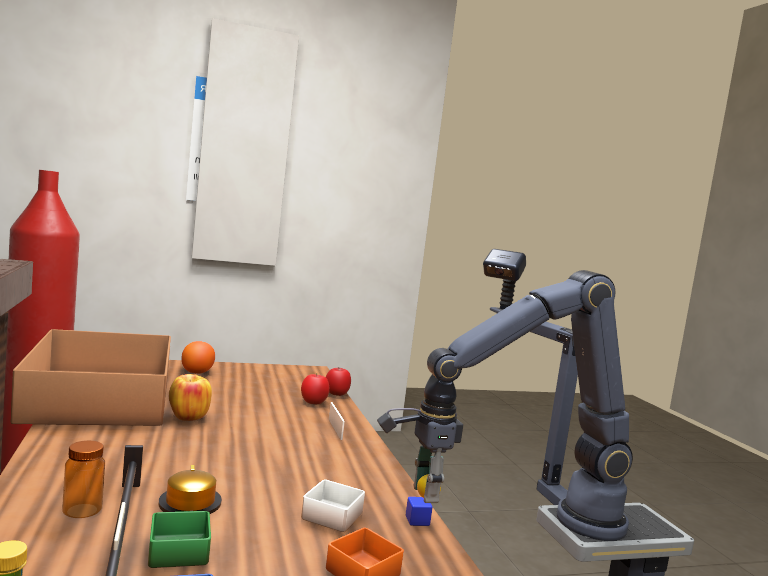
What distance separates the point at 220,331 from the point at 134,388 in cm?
237.4

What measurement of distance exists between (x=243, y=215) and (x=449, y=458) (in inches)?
79.02

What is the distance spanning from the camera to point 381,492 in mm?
1461

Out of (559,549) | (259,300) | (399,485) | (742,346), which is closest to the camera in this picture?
(399,485)

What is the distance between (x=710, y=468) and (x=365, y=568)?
4238 mm

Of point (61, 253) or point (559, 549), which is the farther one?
point (559, 549)

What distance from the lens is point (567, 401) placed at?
1424mm

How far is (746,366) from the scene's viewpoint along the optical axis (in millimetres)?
5206

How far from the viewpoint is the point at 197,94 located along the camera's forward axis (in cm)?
372.1

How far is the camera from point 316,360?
4.211 m

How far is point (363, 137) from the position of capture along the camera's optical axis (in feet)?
13.340

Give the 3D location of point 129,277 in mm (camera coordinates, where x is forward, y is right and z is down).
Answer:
(3791, -1517, -63)

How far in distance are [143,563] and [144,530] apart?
10.9cm

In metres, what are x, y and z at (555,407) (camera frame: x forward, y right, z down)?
(1.441, 0.389, 0.271)

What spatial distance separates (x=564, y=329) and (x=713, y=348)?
4807 millimetres

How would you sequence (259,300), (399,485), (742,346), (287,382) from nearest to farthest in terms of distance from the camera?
(399,485) < (287,382) < (259,300) < (742,346)

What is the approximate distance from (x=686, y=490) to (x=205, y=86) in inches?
152.64

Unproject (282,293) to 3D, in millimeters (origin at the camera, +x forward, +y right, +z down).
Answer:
(4074, -650, 35)

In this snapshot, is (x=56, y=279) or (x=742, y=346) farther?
(x=742, y=346)

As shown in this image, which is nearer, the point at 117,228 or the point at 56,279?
the point at 56,279

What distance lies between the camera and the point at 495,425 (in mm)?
4858

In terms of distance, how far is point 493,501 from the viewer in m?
3.546

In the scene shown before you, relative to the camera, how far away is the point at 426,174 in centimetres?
422.8
